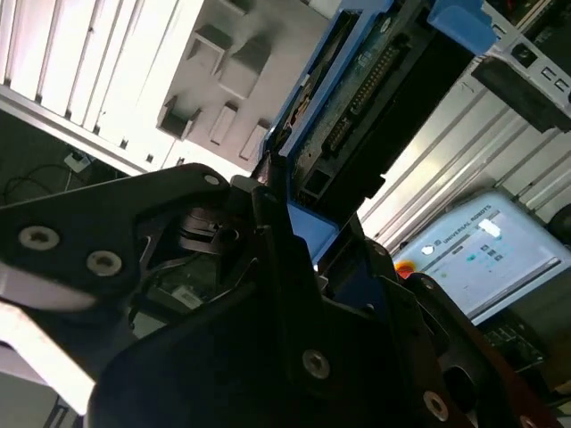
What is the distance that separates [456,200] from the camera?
0.524 m

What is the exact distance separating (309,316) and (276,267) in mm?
14

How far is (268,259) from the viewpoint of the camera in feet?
0.276

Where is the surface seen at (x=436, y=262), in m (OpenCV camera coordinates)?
(0.237, 0.078, 0.547)

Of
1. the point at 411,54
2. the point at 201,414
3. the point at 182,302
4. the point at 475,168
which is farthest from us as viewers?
the point at 182,302

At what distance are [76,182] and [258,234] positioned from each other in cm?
163.5

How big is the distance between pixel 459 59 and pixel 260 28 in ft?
1.144

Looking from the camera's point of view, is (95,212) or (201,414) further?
(95,212)

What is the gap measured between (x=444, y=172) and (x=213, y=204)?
471 millimetres

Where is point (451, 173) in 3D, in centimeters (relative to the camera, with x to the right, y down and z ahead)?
(23.7, -5.5, 50.0)

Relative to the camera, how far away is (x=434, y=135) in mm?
471

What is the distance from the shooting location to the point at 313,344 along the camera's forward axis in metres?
0.068

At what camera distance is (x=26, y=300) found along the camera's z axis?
0.061 meters

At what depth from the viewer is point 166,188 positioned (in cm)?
9.4

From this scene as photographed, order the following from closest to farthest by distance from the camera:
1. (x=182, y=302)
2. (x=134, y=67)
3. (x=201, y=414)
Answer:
(x=201, y=414)
(x=134, y=67)
(x=182, y=302)

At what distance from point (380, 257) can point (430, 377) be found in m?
0.049

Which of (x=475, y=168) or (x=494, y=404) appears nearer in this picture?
(x=494, y=404)

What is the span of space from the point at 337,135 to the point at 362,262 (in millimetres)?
45

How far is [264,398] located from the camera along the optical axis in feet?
0.200

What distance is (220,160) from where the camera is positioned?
20.01 inches

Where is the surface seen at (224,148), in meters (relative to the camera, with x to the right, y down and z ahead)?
(-0.081, -0.088, 0.486)

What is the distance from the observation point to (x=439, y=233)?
0.511 meters

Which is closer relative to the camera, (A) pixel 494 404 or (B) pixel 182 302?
(A) pixel 494 404
